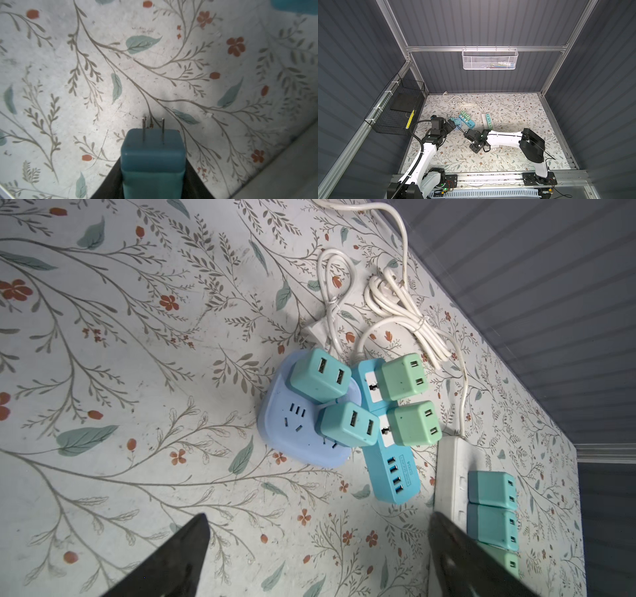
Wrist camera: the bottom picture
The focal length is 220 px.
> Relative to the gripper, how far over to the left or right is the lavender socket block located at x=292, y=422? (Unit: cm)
Estimate: 2.1 cm left.
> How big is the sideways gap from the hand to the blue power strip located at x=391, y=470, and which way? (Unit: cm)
8.7 cm right or so.
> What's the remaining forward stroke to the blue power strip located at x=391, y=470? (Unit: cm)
Close to 13.3 cm.
